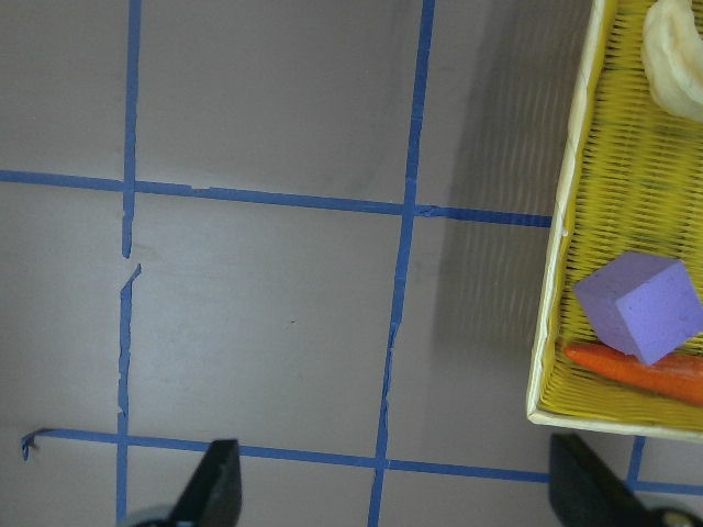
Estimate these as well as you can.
Operator: please estimate depth for the spot at pixel 116,124
Answer in metres. Roughly is fine. Leave out the unit.
Robot: 0.44
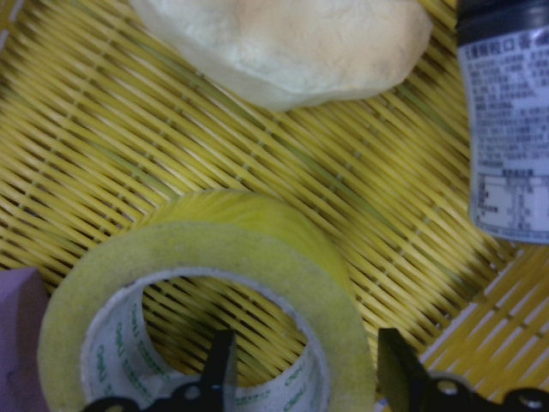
Operator: please estimate depth for the spot at pixel 470,239
Answer in metres. Roughly is fine. Leave out the unit.
Robot: 0.16
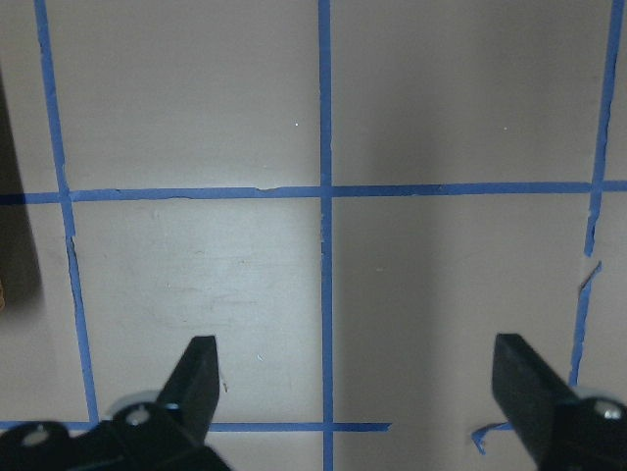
Operator: please estimate depth for the spot at pixel 193,453
Answer in metres. Roughly is fine. Leave out the unit.
Robot: 0.08
